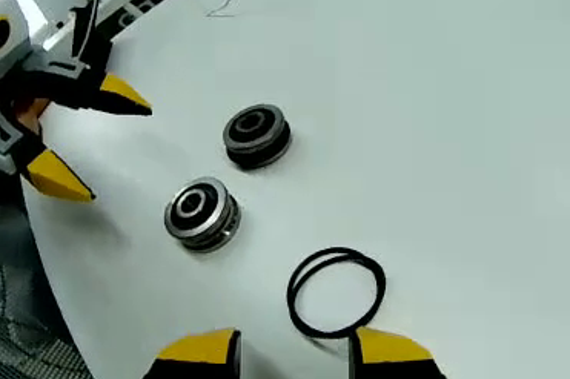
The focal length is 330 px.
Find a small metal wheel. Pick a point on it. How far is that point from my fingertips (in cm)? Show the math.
Where the fingertips would meet: at (304, 326), depth ~ 12.5 cm
Small metal wheel: at (202, 217), depth ~ 16.5 cm
Ahead = object depth - fingertip depth = 16.5 - 12.5 = 4.0 cm
Right of the fingertips ~ -5.3 cm
Down from the fingertips ~ -4.2 cm
Distance = sqrt(ahead**2 + right**2 + down**2) = sqrt(4.0**2 + (-5.3)**2 + (-4.2)**2) = 7.9 cm
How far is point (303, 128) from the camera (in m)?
0.214
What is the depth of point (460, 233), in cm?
13.7
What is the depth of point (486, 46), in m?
0.215
